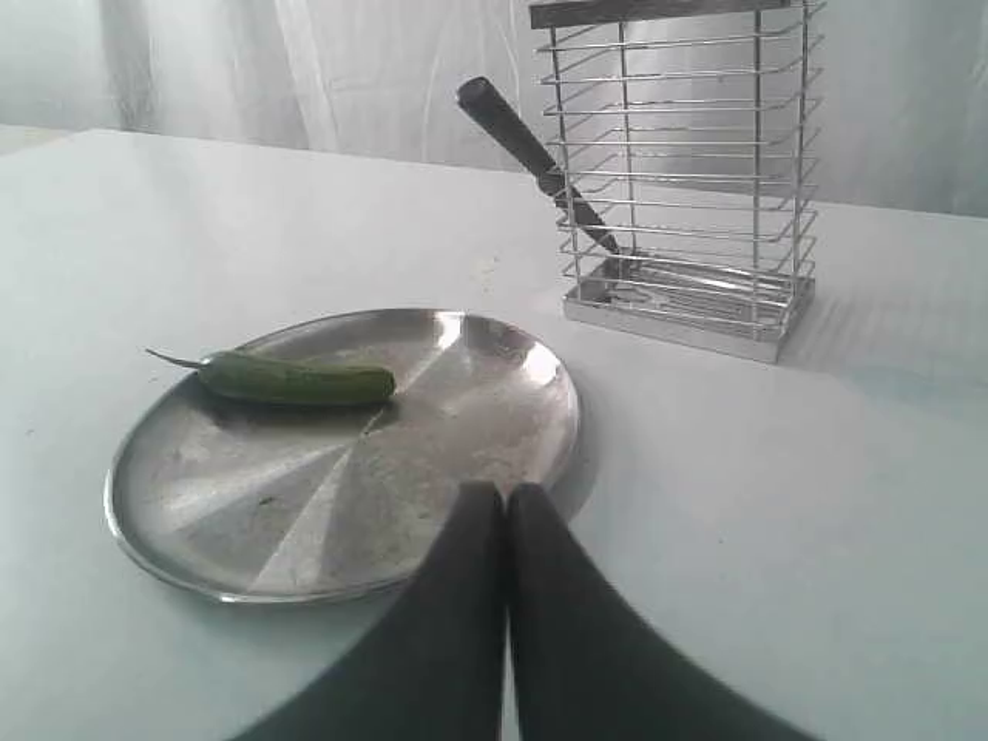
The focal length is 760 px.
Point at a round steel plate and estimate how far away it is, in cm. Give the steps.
Pixel: (433, 448)
Endpoints: (116, 538), (568, 371)
Apparent size = sqrt((568 - 116)^2 + (538 - 371)^2) = 482 px
True size: about 26.4 cm
Distance from the camera = focal length * true size / apparent size = 760 * 26.4 / 482 = 41.6 cm
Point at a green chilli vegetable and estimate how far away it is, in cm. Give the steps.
Pixel: (295, 382)
Endpoints: (266, 405), (272, 357)
Apparent size = sqrt((272 - 266)^2 + (405 - 357)^2) = 48 px
True size: about 3.1 cm
Distance from the camera = focal length * true size / apparent size = 760 * 3.1 / 48 = 49.1 cm
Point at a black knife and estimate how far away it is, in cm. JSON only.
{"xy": [524, 147], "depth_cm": 49.0}
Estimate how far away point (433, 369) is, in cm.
51.4
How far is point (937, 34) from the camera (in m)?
0.653
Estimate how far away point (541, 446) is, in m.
0.429
